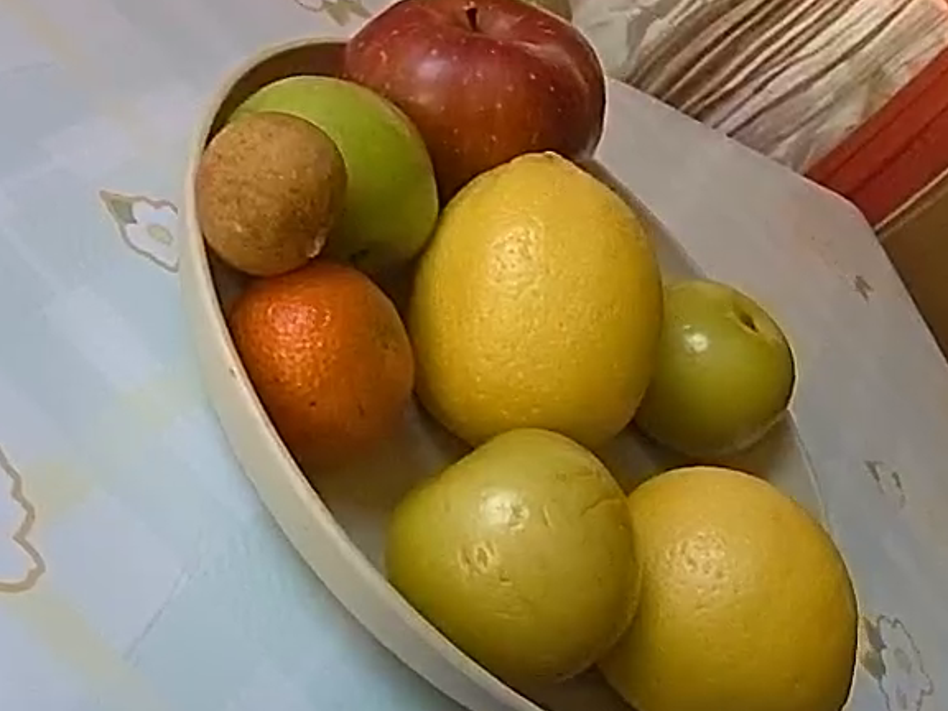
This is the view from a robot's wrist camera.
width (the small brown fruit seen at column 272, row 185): 25 mm
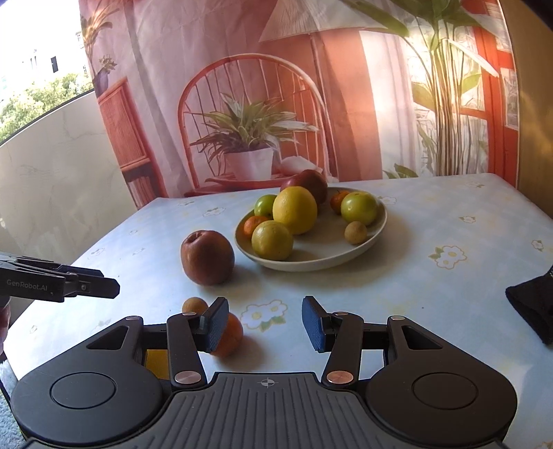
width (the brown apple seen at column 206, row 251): 60 mm
